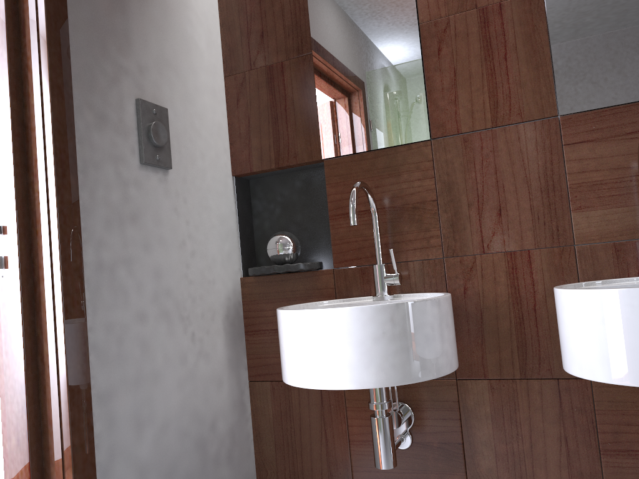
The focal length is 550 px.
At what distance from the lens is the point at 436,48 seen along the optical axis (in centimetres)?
148

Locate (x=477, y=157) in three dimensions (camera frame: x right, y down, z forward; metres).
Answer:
(0.41, -0.21, 1.43)

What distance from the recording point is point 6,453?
3.69 ft

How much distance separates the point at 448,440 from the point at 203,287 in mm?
770

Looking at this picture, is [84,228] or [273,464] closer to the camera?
[84,228]

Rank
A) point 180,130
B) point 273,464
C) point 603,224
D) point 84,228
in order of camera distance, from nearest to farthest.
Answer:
1. point 84,228
2. point 603,224
3. point 180,130
4. point 273,464

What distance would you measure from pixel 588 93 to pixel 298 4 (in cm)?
85

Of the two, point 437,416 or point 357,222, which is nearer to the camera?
point 357,222

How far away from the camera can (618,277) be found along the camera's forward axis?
129cm

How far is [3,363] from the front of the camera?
112 centimetres

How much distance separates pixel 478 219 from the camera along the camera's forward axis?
1.42 metres

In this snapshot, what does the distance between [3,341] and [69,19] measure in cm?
70

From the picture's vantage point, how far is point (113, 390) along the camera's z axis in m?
1.20

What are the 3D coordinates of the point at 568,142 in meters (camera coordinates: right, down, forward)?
(0.60, -0.24, 1.34)

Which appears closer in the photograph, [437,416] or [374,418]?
[374,418]

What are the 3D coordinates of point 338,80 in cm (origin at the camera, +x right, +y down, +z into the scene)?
(5, -46, 159)

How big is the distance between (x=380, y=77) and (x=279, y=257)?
1.91 ft

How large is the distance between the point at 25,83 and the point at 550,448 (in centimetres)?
145

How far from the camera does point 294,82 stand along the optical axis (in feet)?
5.42

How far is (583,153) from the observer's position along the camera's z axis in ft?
4.36

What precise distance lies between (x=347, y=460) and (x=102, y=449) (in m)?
0.69

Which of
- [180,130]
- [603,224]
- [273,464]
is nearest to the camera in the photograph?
[603,224]

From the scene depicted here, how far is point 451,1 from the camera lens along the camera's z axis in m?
1.47
